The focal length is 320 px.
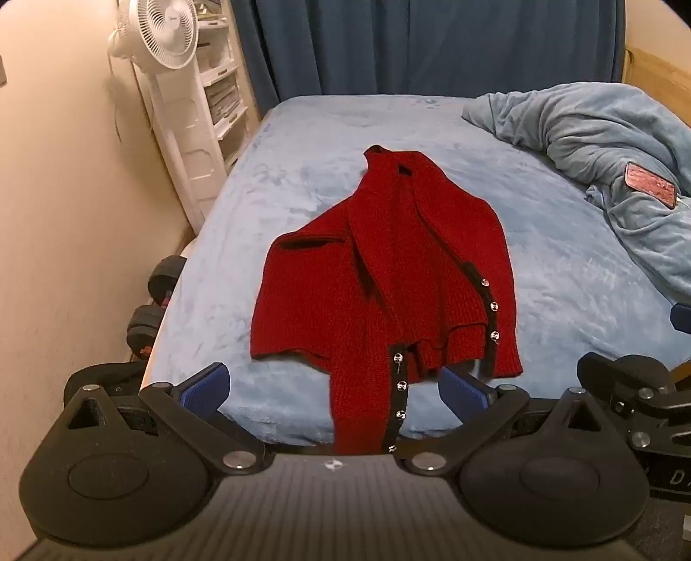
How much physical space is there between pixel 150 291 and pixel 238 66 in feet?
3.723

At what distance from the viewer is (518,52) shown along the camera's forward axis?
1.080 m

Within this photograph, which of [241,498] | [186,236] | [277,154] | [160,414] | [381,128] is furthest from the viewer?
[186,236]

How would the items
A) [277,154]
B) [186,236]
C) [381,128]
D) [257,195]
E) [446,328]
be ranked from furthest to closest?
[186,236] > [381,128] > [277,154] > [257,195] > [446,328]

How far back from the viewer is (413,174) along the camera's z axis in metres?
0.725

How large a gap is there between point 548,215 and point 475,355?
0.495 m

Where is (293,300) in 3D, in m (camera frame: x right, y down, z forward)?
(-0.067, 0.019, 0.479)

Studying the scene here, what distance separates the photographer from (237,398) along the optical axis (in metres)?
0.394

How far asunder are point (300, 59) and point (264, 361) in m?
1.456

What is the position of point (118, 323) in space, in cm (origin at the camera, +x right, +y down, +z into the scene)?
(-71.6, 11.4, 87.1)

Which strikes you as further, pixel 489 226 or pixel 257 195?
pixel 257 195

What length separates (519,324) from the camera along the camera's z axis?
1.485ft

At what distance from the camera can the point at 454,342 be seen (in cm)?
39.8

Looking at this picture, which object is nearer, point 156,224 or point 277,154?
point 277,154

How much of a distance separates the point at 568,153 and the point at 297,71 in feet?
4.102

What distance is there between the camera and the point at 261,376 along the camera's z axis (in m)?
0.412

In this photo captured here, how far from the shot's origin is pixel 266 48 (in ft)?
3.988

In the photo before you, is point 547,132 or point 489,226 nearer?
point 489,226

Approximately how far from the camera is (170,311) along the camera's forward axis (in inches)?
20.43

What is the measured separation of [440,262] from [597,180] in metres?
0.655

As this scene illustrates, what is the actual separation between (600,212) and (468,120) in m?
0.703

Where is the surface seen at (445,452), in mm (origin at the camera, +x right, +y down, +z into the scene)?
(24, 36, 62)

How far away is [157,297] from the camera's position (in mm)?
1054
